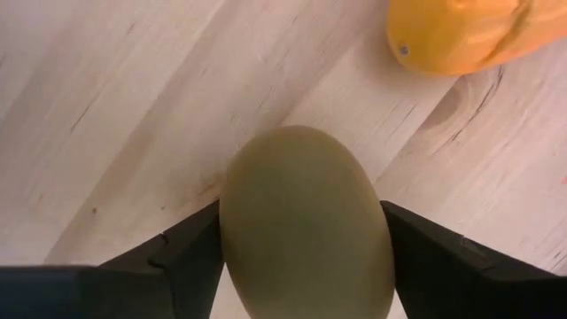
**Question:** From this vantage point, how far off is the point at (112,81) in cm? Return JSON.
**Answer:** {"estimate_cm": 11.4}

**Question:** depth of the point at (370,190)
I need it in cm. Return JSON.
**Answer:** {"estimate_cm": 9.1}

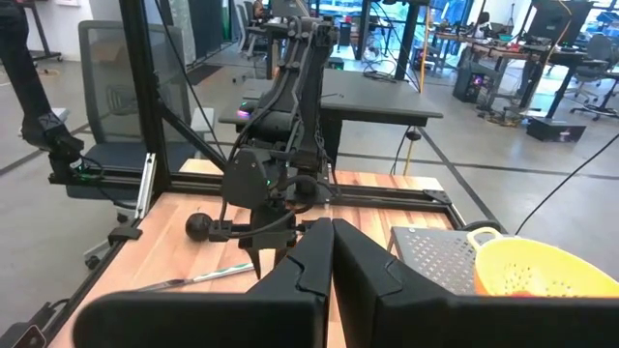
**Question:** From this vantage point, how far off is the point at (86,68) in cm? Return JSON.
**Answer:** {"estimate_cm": 149.4}

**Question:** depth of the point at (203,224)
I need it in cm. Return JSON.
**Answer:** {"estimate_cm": 64.1}

